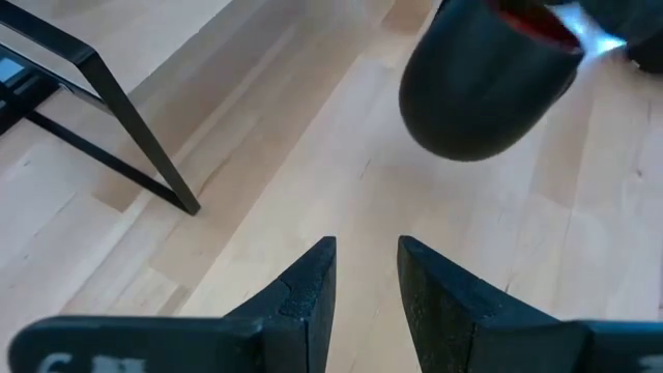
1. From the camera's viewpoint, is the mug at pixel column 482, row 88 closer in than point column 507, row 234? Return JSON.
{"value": true}
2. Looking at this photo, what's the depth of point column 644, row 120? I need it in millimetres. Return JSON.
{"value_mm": 410}
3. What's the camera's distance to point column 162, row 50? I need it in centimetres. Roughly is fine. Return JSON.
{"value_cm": 18}
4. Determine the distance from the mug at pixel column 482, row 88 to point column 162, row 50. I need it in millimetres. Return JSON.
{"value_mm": 185}
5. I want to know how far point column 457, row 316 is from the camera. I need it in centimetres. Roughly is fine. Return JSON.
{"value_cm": 6}
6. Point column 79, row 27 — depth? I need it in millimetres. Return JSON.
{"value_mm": 186}
